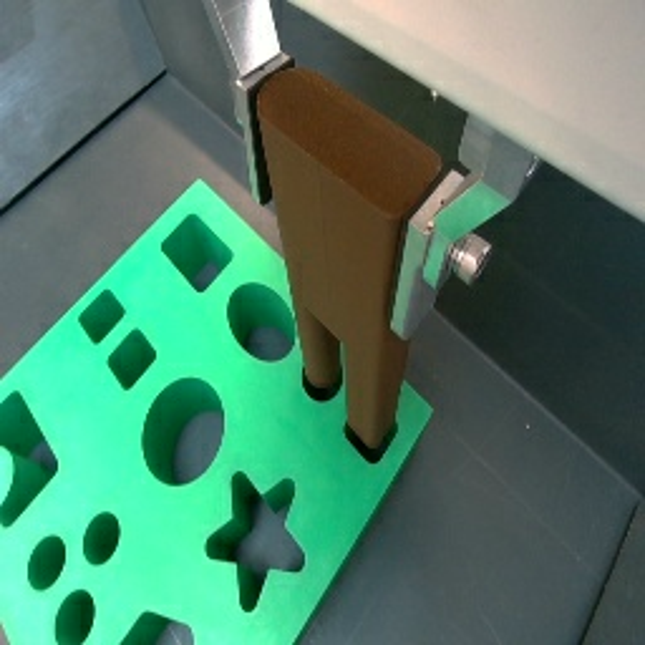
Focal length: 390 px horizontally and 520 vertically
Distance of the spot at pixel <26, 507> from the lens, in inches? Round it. 10
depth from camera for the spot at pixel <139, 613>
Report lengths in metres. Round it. 0.21
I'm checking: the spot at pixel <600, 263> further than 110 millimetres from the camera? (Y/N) Y
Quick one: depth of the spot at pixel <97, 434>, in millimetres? 251
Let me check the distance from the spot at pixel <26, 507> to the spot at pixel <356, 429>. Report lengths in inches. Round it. 9
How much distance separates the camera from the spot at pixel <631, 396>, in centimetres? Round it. 24
